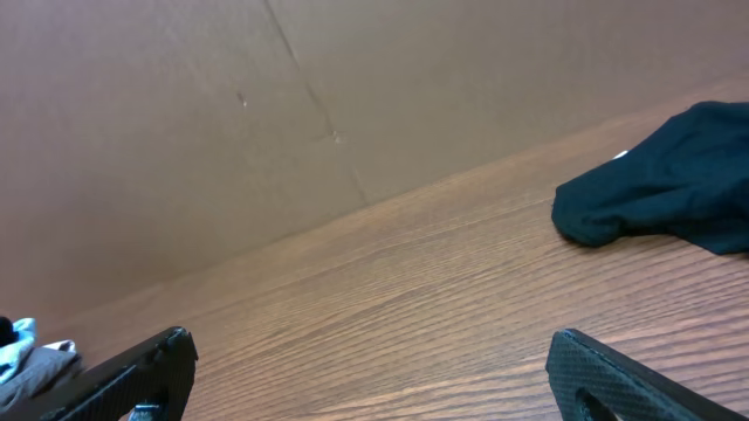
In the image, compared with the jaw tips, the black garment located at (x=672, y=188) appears higher.
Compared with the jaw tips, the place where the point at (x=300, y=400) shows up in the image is lower.
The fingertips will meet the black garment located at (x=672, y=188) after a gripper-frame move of 274 mm right, 55 mm down and 251 mm forward.
